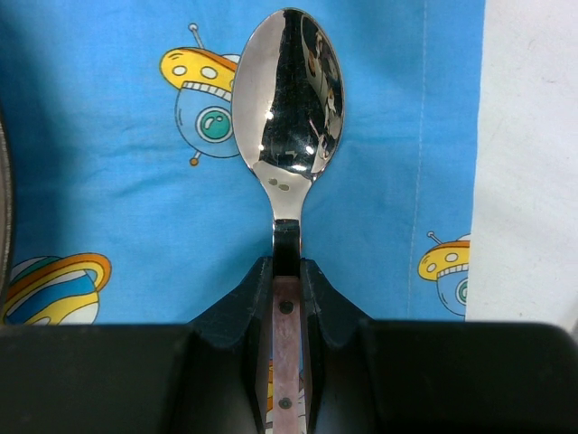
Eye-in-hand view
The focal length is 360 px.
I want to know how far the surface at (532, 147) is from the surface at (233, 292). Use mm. ~146 mm
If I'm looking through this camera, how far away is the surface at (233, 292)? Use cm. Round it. I'd say 10 cm.
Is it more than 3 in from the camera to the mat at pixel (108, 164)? Yep
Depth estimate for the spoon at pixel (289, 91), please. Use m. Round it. Maybe 0.12 m.
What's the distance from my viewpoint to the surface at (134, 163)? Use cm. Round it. It's about 14 cm away.
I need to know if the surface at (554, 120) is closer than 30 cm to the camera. Yep
